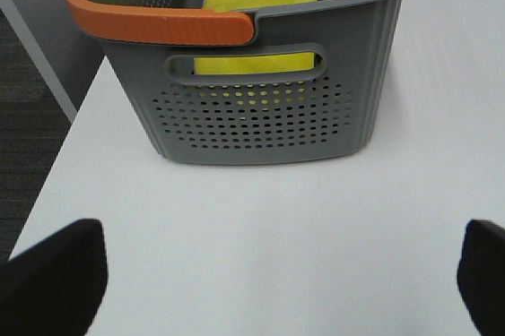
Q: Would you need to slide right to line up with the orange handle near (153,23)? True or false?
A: False
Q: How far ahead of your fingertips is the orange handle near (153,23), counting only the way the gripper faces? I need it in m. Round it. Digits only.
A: 0.19
